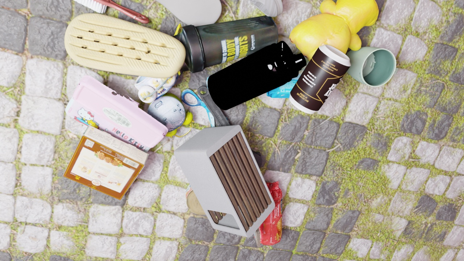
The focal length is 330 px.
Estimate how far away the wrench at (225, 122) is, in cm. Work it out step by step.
Opposite edges: (198, 88), (261, 167)
Physical size across the view ≈ 24.5 cm
Apparent size = √((261 - 198)² + (167 - 88)²) = 101 px
Distance = focal length · physical size / apparent size = 330 · 24.5 / 101 = 80.0 cm
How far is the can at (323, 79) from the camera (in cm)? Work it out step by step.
Opposite edges: (339, 50), (298, 108)
Physical size across the view ≈ 14.5 cm
Apparent size = √((339 - 298)² + (108 - 50)²) = 71 px
Distance = focal length · physical size / apparent size = 330 · 14.5 / 71 = 67.4 cm
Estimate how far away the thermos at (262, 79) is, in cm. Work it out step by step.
Opposite edges: (212, 100), (301, 53)
Physical size across the view ≈ 21.1 cm
Apparent size = √((301 - 212)² + (100 - 53)²) = 101 px
Distance = focal length · physical size / apparent size = 330 · 21.1 / 101 = 68.9 cm
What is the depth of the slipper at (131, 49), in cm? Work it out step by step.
Opposite edges: (64, 33), (183, 63)
Physical size across the view ≈ 24.6 cm
Apparent size = √((183 - 64)² + (63 - 33)²) = 123 px
Distance = focal length · physical size / apparent size = 330 · 24.6 / 123 = 66.0 cm
